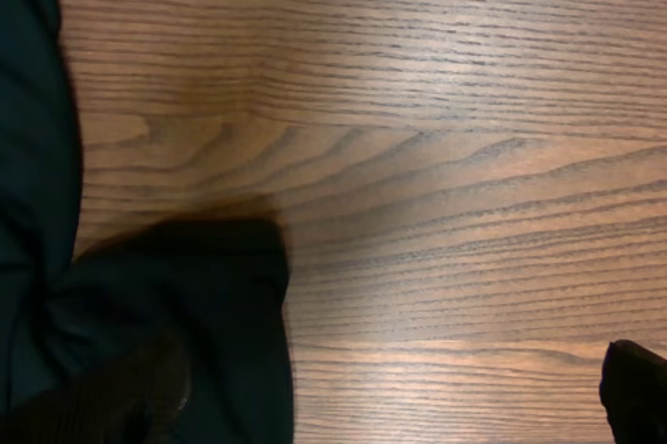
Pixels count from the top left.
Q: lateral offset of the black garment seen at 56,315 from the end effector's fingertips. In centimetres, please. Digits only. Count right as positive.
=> -16.2
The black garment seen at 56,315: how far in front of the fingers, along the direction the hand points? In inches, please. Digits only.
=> 3.7
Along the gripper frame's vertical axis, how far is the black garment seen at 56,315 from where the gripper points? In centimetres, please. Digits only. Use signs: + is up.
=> -7.0
